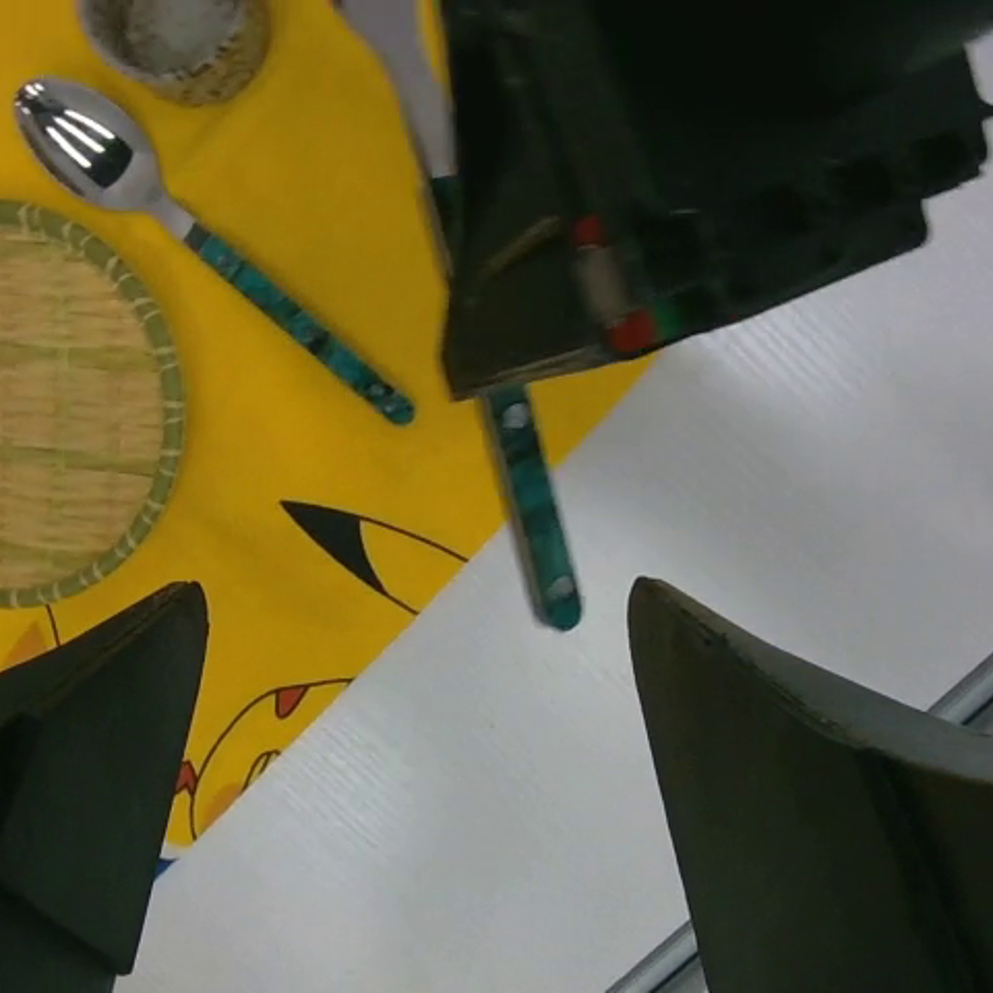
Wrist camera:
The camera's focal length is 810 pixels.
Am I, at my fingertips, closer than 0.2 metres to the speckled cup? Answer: No
